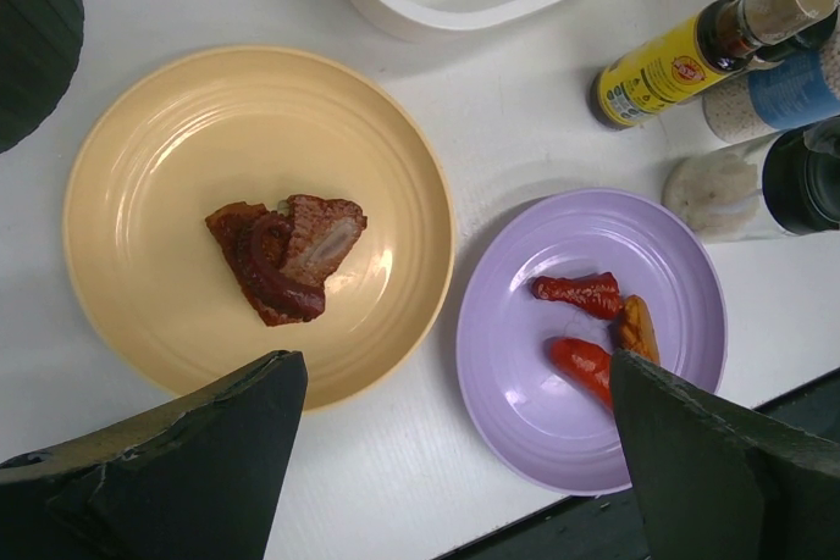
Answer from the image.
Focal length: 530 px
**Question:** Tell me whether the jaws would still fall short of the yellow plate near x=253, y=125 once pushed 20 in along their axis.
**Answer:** No

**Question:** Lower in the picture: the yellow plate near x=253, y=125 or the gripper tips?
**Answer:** The gripper tips

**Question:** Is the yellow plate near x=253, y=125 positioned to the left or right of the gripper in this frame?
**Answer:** left

